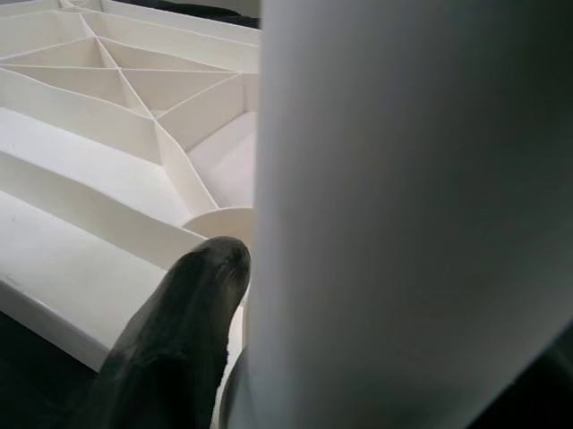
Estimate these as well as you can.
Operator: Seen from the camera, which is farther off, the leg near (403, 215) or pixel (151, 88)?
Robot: Pixel (151, 88).
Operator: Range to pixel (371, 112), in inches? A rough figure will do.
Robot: 2 inches.
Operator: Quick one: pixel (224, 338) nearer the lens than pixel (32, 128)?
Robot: Yep.
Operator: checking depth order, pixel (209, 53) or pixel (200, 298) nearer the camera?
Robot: Pixel (200, 298).
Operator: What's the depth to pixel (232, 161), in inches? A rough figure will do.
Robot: 8 inches.
